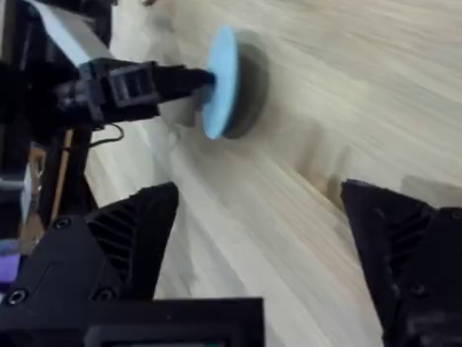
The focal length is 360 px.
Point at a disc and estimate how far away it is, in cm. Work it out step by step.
Pixel: (223, 61)
Endpoints: (215, 139), (227, 26)
Span in pixels = √((227 - 215)² + (139 - 26)²) = 114 px
Actual span ≈ 11.0 cm
Depth = focal length · actual span / span in pixels = 360 · 11.0 / 114 = 34.7 cm
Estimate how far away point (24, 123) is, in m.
0.426
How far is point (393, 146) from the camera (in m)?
0.246
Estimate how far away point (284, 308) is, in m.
0.320
